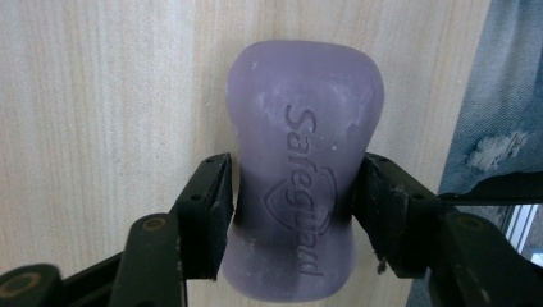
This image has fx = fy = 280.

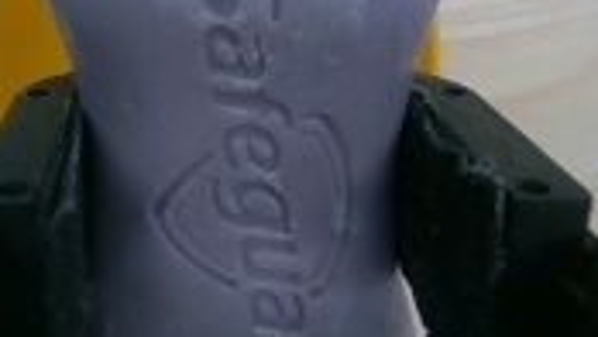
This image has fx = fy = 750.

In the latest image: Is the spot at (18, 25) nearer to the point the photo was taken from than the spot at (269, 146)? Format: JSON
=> {"result": false}
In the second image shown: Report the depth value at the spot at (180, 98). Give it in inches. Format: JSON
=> {"result_in": 3.0}
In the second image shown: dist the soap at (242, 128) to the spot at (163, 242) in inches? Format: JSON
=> {"result_in": 0.6}
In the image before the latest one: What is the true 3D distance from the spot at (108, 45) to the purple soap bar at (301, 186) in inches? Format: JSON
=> {"result_in": 3.2}
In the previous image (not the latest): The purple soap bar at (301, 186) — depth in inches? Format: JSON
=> {"result_in": 3.0}
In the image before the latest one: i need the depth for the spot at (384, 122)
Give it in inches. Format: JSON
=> {"result_in": 4.5}
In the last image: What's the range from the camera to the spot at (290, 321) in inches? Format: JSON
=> {"result_in": 3.4}
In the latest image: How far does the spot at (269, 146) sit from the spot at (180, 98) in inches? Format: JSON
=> {"result_in": 0.4}
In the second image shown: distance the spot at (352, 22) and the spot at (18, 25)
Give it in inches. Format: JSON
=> {"result_in": 2.1}
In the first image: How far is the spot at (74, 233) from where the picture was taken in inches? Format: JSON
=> {"result_in": 4.4}
